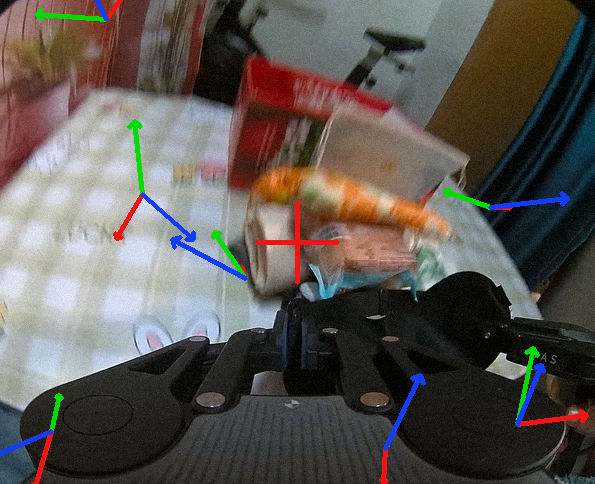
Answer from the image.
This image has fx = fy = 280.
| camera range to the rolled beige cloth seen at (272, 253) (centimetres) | 22 |
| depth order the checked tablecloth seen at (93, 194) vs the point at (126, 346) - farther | checked tablecloth seen at (93, 194) |
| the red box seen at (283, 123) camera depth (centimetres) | 27 |
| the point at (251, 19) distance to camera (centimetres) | 81 |
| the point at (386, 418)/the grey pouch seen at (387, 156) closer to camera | point at (386, 418) |
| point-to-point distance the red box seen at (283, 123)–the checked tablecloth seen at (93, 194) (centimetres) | 23 |
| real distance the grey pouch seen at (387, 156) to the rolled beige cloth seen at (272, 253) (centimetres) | 16 |
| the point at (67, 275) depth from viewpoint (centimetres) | 19 |
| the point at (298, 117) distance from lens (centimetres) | 27 |
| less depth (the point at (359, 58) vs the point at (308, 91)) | point at (308, 91) |
